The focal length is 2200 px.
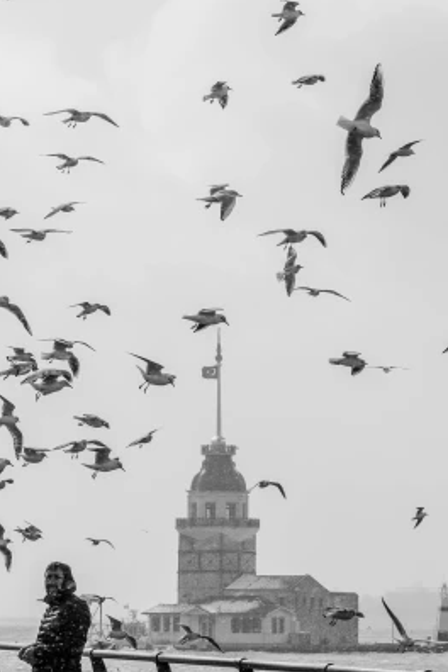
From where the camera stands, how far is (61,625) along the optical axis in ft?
52.2

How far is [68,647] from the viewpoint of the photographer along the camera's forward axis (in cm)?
1602

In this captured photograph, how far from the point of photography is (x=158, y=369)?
1194 inches

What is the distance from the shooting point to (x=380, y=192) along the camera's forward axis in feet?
78.9

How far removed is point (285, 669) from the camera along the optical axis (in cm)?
1495

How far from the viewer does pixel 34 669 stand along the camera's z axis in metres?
16.3
